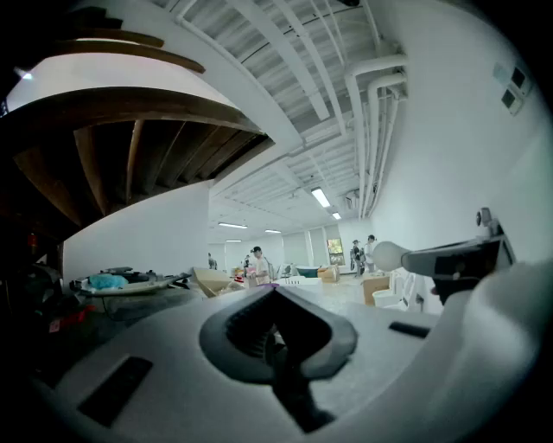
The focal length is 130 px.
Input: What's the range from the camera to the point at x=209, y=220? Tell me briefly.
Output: Close to 13.9 feet.
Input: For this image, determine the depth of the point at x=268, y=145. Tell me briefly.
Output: Somewhere near 4.5 feet.
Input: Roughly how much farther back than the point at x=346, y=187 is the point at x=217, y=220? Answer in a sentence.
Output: It's 4.1 feet farther away.
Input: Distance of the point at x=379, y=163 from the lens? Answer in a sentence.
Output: That's 5.3 feet.
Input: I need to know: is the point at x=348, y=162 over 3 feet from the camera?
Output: yep
